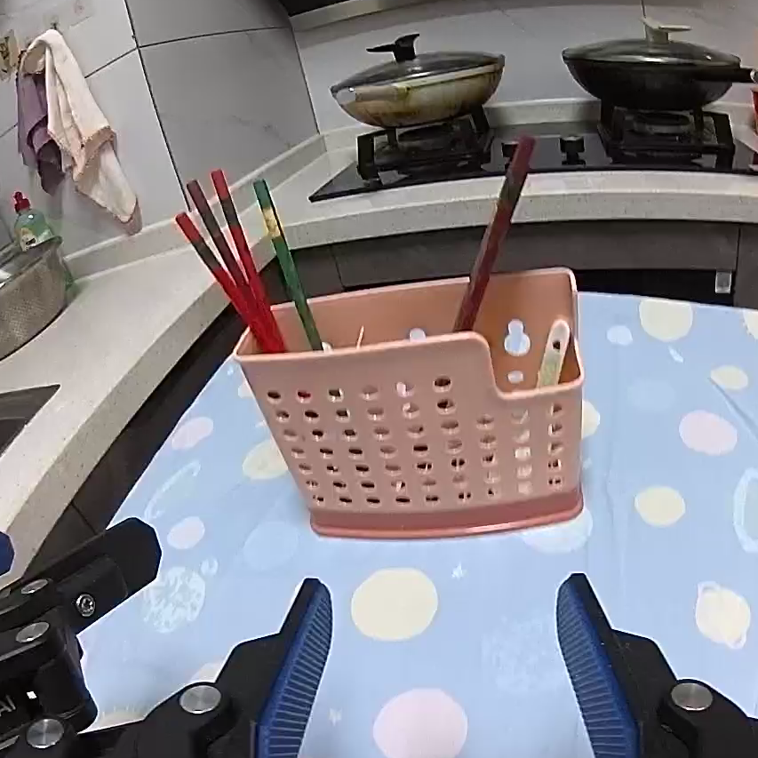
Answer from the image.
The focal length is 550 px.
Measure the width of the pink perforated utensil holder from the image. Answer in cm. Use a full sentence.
Width-wise, the pink perforated utensil holder comes in at 17.7 cm.
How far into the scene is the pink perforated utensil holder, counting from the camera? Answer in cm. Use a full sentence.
The estimated depth of the pink perforated utensil holder from the camera is 29.7 cm.
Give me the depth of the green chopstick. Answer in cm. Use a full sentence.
The depth of the green chopstick is 30.5 cm.
